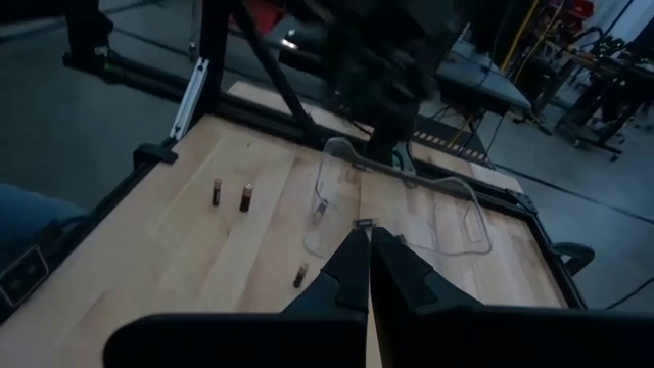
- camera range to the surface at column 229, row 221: 0.48 meters.
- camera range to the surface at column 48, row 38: 2.29 meters.
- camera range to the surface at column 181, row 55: 2.64 meters.
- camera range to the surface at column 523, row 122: 4.17 meters.
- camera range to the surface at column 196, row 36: 2.67 meters.
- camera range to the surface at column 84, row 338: 0.31 meters.
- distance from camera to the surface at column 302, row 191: 0.58 meters.
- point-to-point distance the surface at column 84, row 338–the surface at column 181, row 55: 2.78 meters.
